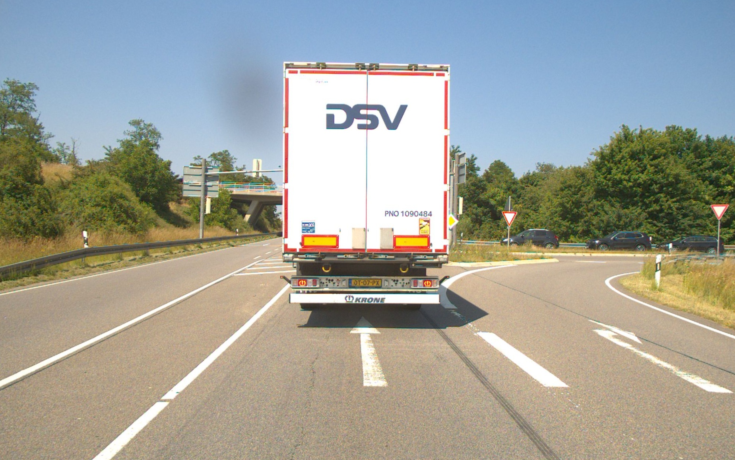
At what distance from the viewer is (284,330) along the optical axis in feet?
32.0

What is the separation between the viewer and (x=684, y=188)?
54.0 meters

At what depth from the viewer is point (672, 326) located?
10.9m

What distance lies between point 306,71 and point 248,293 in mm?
6740

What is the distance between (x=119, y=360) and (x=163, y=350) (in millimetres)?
699

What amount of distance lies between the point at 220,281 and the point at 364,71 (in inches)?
404

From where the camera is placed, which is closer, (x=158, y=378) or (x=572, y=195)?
(x=158, y=378)

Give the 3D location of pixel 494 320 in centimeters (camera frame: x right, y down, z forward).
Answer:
(219, 149, 1104)

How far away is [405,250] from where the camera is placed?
32.3 feet

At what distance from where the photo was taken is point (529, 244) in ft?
138

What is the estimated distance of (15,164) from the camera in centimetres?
3607

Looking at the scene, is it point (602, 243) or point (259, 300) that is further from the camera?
point (602, 243)

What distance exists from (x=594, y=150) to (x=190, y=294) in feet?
163

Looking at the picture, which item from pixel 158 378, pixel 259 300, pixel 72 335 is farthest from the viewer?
pixel 259 300

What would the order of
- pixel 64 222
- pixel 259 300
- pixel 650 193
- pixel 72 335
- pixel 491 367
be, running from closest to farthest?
pixel 491 367, pixel 72 335, pixel 259 300, pixel 64 222, pixel 650 193

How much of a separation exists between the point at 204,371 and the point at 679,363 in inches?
216

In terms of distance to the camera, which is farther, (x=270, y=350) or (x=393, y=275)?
(x=393, y=275)

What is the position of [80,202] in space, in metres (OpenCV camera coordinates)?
(-16.52, -1.51, 36.95)

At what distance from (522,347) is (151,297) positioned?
8994 millimetres

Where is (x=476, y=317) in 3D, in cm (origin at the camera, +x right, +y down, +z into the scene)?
(196, 149, 1151)

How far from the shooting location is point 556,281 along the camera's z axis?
20.7 metres

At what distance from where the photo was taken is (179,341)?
8733 millimetres

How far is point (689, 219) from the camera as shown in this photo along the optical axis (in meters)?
53.2
